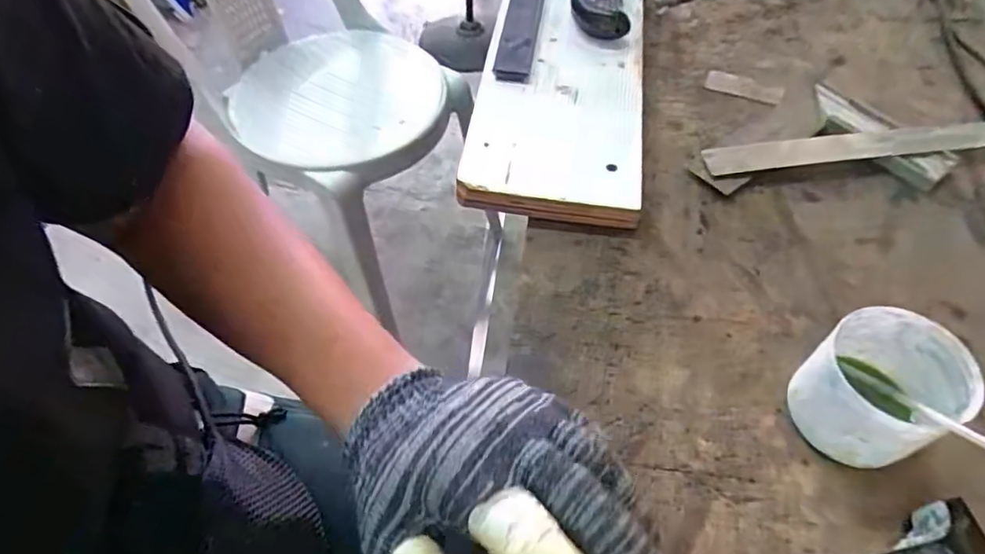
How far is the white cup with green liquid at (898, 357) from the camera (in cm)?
28.3
